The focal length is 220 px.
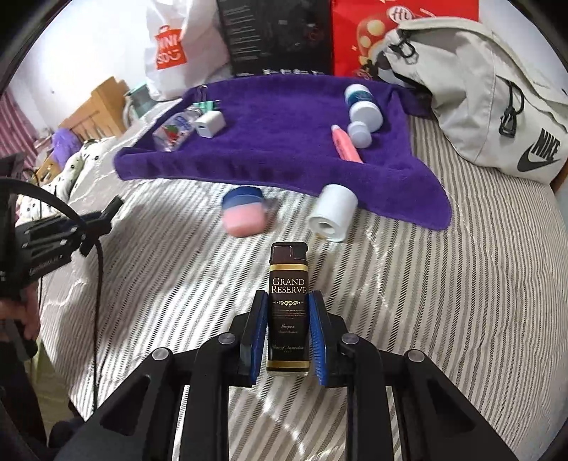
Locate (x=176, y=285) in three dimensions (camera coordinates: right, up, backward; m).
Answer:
(-0.089, -0.036, -0.157)

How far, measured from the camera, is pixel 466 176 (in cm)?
18.1

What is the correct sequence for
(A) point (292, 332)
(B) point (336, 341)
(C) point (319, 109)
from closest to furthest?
(B) point (336, 341) → (A) point (292, 332) → (C) point (319, 109)

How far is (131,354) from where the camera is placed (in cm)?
12.9

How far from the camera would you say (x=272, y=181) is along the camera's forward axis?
18.4 cm

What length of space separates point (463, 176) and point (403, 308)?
17.7 centimetres

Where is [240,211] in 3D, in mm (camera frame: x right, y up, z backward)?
(-37, 23, -163)

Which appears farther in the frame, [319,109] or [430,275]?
[319,109]

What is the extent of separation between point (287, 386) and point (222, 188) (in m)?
0.18

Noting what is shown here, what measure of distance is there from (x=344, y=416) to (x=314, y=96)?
363 millimetres

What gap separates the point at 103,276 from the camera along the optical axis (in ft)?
0.56

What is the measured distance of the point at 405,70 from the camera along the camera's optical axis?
17.4cm

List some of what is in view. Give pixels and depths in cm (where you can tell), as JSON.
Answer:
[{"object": "white bottle", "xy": [366, 116], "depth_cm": 19.7}, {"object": "grey backpack", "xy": [479, 95]}, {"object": "pink jar", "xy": [245, 211], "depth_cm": 16.4}, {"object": "brown lighter", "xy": [288, 312], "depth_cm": 11.2}]

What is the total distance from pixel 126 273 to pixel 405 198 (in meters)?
0.26

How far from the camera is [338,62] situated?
10.51 inches

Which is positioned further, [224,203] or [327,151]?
[327,151]

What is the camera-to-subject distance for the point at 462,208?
0.531ft

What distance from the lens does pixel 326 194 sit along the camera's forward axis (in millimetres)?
151
